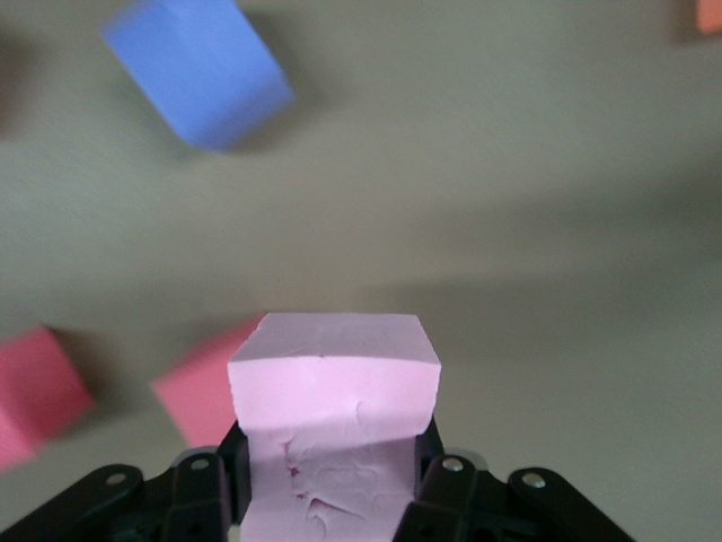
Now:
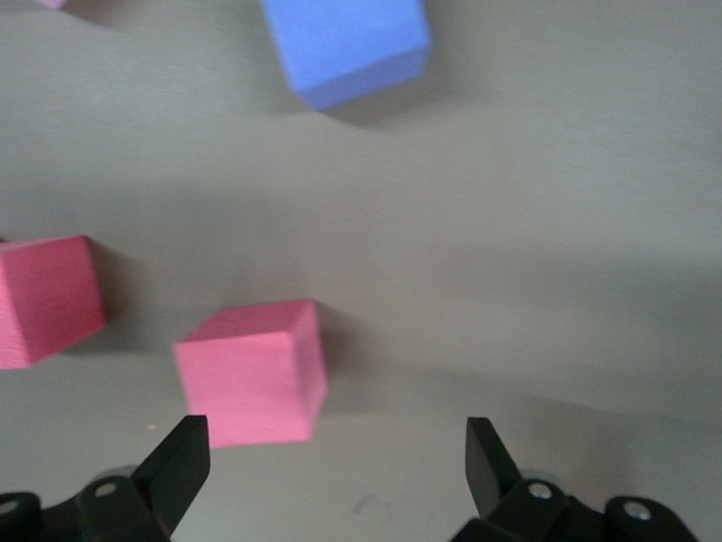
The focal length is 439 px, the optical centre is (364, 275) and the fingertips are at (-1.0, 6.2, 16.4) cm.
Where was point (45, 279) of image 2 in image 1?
[27, 375]
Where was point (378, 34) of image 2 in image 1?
[240, 79]
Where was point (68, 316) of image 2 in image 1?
[55, 402]
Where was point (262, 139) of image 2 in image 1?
[177, 191]
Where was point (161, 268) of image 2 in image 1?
[126, 331]
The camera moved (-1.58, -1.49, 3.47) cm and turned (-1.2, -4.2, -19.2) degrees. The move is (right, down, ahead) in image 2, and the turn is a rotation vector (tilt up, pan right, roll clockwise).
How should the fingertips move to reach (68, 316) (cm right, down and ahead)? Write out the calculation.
In image 1: (55, 402)
Lens distortion: small
With the camera's turn undone = (55, 402) rotated by (1.2, 4.2, 19.2) degrees = (80, 289)
Disparity in y = 289 - 316 = -27 px
Pixels from centre = 289 - 275 = 14 px
Depth = (focal length * move down - pixels from centre * move ahead) / disparity = (439 * (-1.49) - 14 * 3.47) / (-27) = (-654.11 - 48.58) / (-27) = -702.69 / (-27) = 26.0 cm
Right of the camera: about -17.8 cm
Down from the camera: about 2.4 cm
Offset = (right, down, depth) - fingertips = (-17.8, 2.4, 26.0) - (-1.0, 6.2, 16.4) = (-16.8, -3.8, 9.6) cm
Between the fingers? no
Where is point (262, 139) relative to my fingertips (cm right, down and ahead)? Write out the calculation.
In image 1: (177, 191)
Lens distortion: small, but the shift is too small to rely on once the turn is undone
Estimated depth: about 24.7 cm
Right of the camera = (x - centre x) * depth / focal length = (262 - 364) * 24.7 / 439 = -5.7 cm
Down from the camera = (y - centre y) * depth / focal length = (139 - 275) * 24.7 / 439 = -7.7 cm
Offset = (right, down, depth) - fingertips = (-5.7, -7.7, 24.7) - (-1.0, 6.2, 16.4) = (-4.7, -13.9, 8.3) cm
Between the fingers? no
